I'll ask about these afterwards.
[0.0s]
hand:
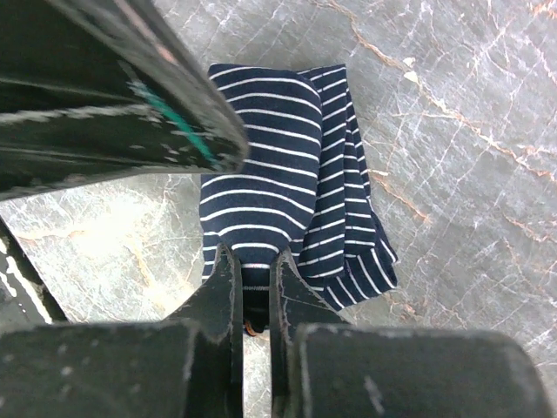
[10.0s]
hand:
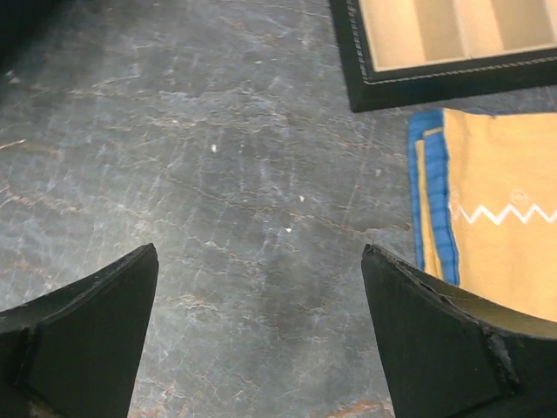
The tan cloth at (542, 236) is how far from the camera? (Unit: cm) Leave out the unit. 24.9
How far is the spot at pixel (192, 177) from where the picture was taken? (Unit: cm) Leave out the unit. 26.6
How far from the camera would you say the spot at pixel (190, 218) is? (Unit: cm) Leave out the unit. 26.1
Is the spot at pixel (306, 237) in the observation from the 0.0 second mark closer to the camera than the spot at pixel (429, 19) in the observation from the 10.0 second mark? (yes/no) yes
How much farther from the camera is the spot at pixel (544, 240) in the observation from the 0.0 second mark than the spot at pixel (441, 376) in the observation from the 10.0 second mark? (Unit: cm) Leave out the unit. 9.5
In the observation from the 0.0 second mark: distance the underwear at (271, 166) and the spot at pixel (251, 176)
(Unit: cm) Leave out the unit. 0.8
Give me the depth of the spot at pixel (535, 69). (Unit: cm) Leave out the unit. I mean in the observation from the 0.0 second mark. 18.4
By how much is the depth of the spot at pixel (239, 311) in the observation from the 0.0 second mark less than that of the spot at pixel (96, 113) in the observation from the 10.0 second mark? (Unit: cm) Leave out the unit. 18.7
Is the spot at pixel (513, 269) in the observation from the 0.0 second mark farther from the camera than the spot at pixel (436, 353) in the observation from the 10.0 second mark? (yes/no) yes
